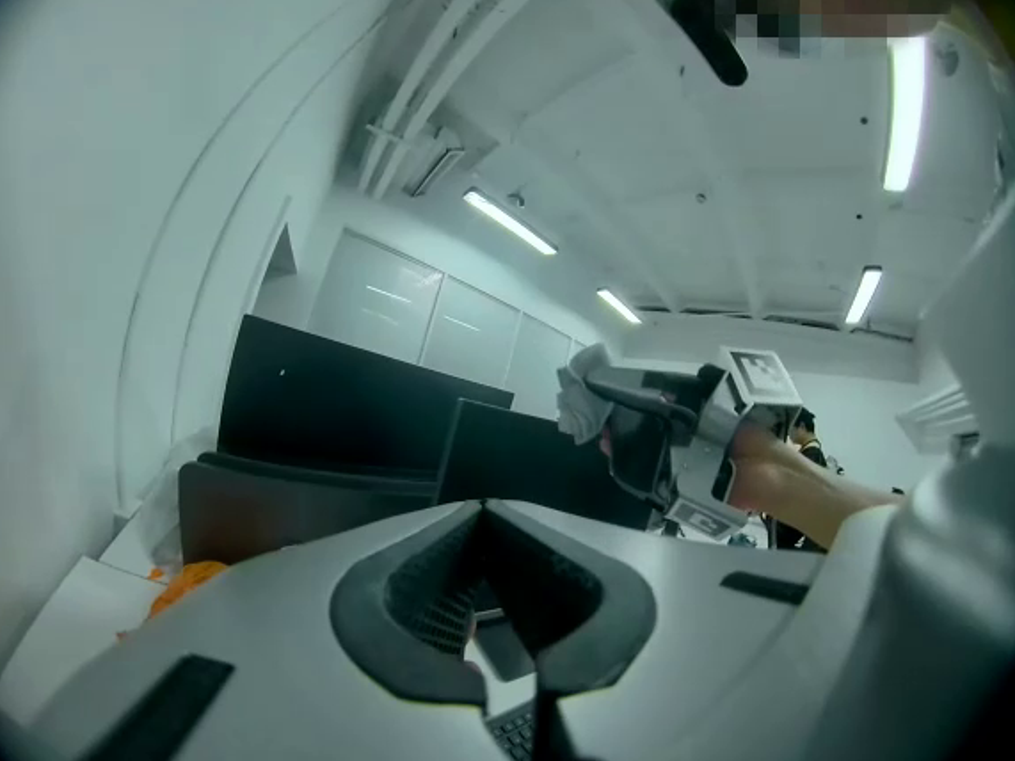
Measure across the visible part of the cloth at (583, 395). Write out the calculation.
Actual size ≈ 9.3 cm
Edges: (581, 352), (587, 441)
Size in pixels = √((587 - 581)² + (441 - 352)²) = 89 px
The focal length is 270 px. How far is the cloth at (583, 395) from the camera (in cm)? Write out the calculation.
Depth = focal length × actual size / size in pixels = 270 × 9.3 / 89 = 28.2 cm
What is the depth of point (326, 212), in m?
2.189
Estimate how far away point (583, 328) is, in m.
4.428
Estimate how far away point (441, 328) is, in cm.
301.4
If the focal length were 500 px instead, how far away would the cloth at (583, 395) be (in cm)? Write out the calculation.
Depth = focal length × actual size / size in pixels = 500 × 9.3 / 89 = 52.2 cm
